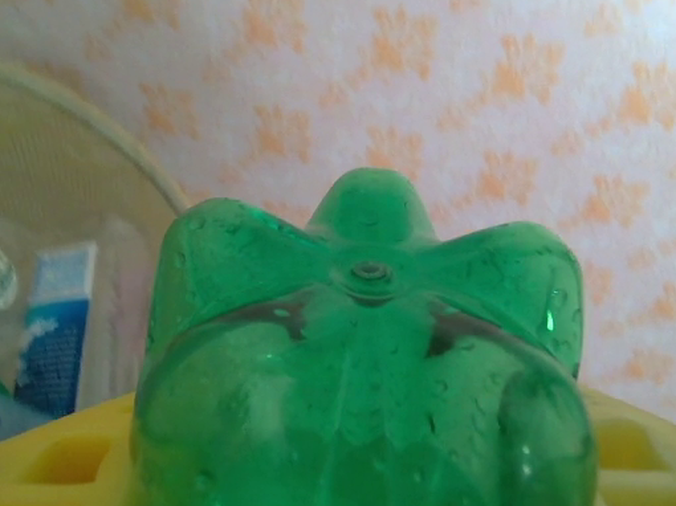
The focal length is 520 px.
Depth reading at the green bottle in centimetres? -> approx. 6 cm
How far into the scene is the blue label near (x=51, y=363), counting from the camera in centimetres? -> approx. 24 cm
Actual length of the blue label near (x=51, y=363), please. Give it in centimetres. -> approx. 5 cm
